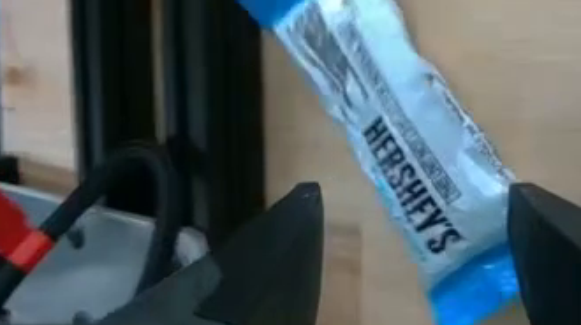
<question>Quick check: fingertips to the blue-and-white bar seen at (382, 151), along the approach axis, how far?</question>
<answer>2.6 cm</answer>
